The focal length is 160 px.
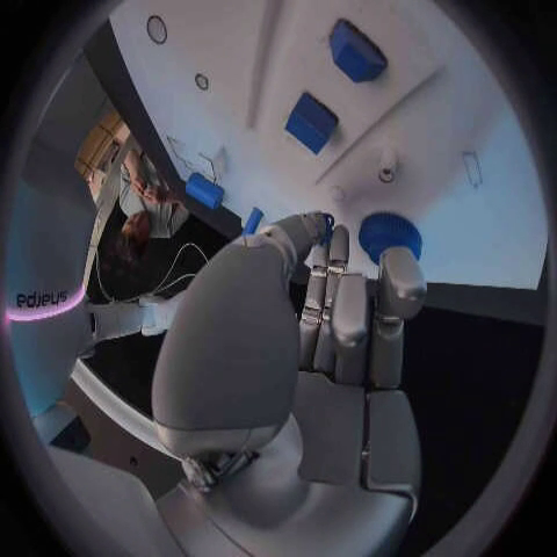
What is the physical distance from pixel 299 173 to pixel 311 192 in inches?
0.87

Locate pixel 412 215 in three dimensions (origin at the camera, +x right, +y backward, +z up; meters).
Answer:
(0.100, -0.090, 0.038)

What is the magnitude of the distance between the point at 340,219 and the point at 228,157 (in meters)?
0.134

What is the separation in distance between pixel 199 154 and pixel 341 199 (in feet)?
0.504

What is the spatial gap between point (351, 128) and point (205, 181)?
22.3cm

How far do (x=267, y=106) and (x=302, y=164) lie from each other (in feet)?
0.148

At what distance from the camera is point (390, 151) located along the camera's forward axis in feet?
0.220

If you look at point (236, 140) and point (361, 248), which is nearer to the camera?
point (236, 140)

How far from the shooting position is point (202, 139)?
0.129m

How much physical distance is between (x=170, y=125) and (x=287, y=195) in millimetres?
163

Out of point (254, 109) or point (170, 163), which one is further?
point (170, 163)

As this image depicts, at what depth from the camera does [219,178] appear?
0.200 m

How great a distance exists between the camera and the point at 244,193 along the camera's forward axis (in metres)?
0.208

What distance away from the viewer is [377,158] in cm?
7.6

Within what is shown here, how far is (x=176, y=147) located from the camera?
0.137 metres

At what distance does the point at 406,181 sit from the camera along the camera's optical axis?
7.4cm

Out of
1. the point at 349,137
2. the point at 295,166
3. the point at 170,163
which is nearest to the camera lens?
the point at 349,137

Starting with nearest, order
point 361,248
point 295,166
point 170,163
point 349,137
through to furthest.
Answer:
point 349,137, point 295,166, point 361,248, point 170,163

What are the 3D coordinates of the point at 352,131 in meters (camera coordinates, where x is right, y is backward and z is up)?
(0.038, -0.065, 0.063)

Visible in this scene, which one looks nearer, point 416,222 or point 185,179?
point 416,222

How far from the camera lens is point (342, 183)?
11.1 centimetres

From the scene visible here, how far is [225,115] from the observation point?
0.094 metres

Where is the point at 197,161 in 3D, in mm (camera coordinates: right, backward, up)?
(-99, -154, 112)
